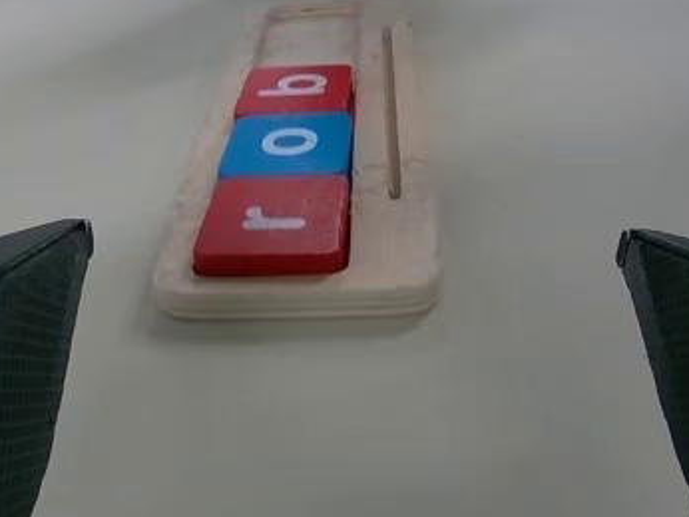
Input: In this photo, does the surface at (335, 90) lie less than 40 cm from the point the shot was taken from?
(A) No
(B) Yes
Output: (B) Yes
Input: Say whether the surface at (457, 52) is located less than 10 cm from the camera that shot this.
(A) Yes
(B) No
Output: (B) No
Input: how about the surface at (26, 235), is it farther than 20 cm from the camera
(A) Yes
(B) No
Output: (B) No
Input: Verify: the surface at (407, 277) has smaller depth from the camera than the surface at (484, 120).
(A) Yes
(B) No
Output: (A) Yes
